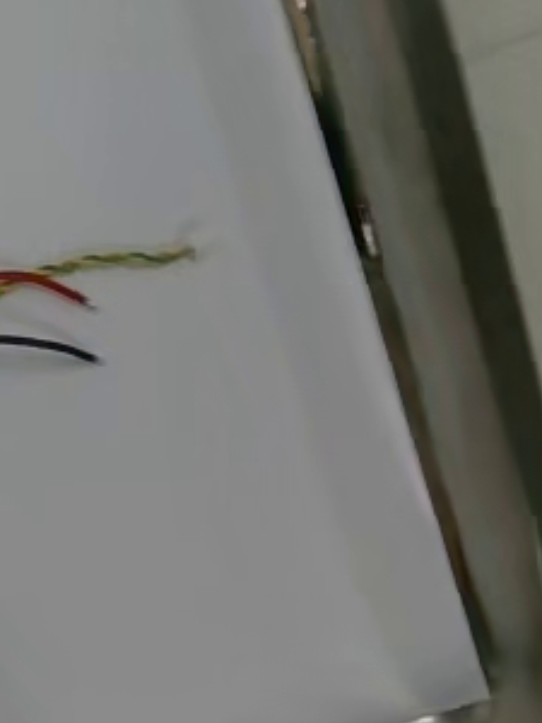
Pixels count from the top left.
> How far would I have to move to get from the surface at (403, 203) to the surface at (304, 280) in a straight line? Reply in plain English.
A string stretched from the surface at (403, 203) to the surface at (304, 280) would measure 3.0 cm.
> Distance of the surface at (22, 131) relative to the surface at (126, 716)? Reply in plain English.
The direct distance between the surface at (126, 716) and the surface at (22, 131) works out to 14.6 cm.
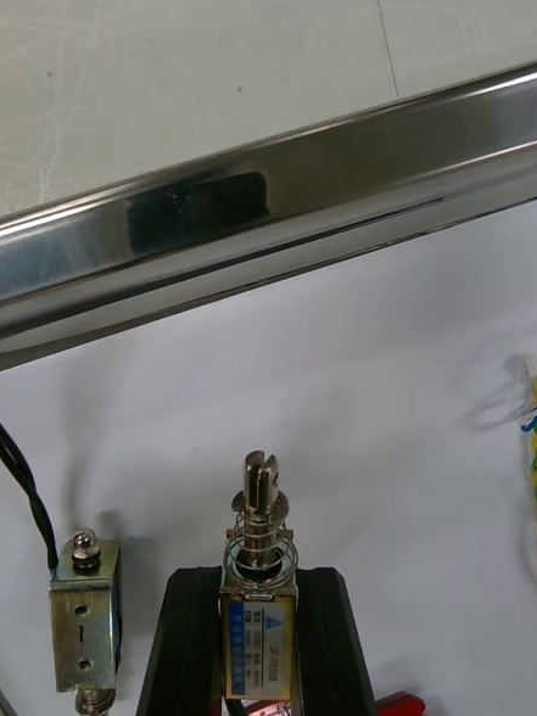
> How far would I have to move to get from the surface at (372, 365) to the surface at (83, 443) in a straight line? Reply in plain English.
A string stretched from the surface at (372, 365) to the surface at (83, 443) would measure 7.0 cm.
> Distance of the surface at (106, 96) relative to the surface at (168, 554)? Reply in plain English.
The direct distance between the surface at (168, 554) and the surface at (106, 96) works out to 10.5 cm.
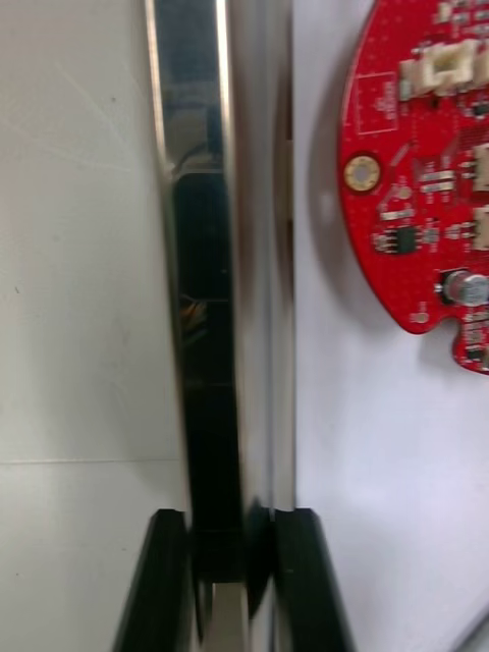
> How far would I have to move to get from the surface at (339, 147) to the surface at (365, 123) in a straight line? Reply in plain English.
A string stretched from the surface at (339, 147) to the surface at (365, 123) would measure 0.6 cm.
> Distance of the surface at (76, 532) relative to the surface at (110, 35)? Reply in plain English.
The direct distance between the surface at (110, 35) and the surface at (76, 532) works out to 12.8 cm.
